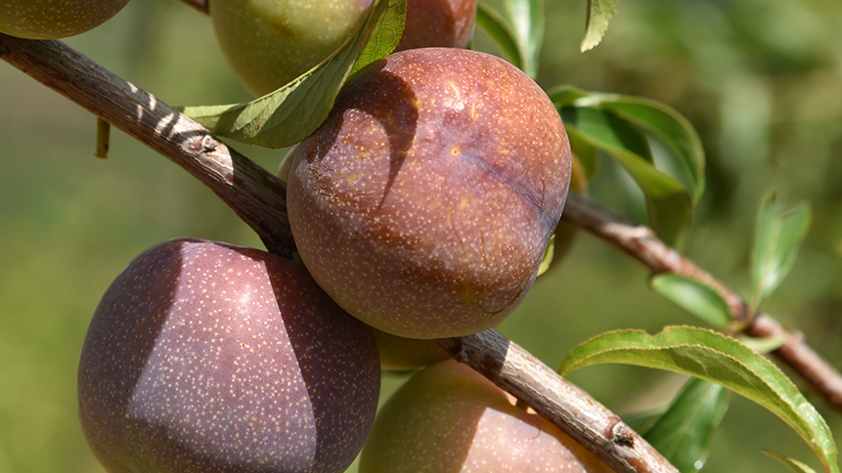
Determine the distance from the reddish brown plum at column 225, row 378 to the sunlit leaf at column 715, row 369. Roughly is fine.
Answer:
95 millimeters
